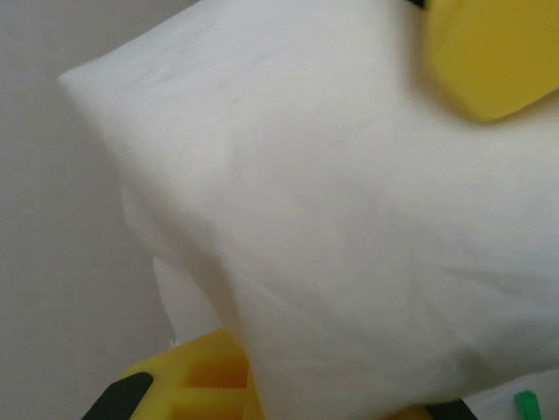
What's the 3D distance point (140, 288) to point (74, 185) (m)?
0.208 meters.
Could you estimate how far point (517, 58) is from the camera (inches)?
2.1 inches.
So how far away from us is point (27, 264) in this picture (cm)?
55.2 centimeters.
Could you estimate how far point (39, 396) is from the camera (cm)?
55.8 centimeters.
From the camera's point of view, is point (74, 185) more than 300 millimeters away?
Yes.
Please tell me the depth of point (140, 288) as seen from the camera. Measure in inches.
26.7 inches.
